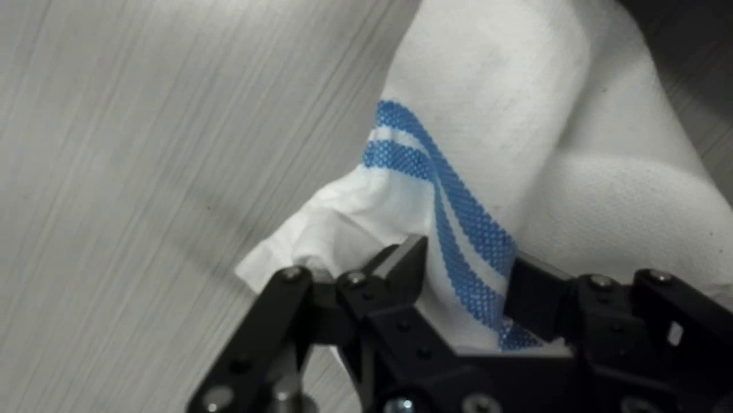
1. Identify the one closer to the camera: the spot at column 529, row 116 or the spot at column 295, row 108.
The spot at column 529, row 116.
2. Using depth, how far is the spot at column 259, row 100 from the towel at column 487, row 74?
86 mm.
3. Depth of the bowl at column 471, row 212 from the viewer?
No bowl in view, so I can't say.
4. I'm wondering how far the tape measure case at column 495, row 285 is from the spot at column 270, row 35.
I can't spot any tape measure case.
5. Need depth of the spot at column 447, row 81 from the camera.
132 mm.
